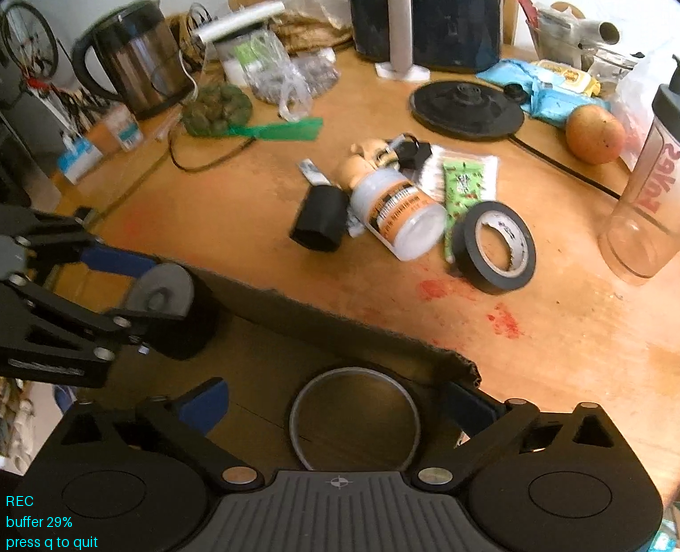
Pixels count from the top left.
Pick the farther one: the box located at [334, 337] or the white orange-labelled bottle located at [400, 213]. The farther one is the white orange-labelled bottle.
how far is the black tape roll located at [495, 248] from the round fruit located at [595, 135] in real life About 209 millimetres.
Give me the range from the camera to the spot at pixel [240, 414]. It's roughly 220 millimetres from the lens.
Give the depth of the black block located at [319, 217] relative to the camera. Depth: 261 millimetres.
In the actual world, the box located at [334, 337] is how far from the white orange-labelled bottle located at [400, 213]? It's about 101 millimetres.
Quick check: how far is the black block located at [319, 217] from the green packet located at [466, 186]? That's roughly 133 millimetres.
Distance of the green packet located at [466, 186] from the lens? The green packet located at [466, 186] sits about 272 millimetres away.
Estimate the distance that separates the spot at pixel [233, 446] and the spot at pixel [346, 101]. Straight line: 425 millimetres.
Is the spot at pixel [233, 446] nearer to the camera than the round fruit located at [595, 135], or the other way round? That would be the spot at pixel [233, 446].
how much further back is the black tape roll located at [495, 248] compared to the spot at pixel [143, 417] I'd say 179 millimetres.
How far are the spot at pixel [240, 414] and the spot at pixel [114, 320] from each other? About 115 millimetres.
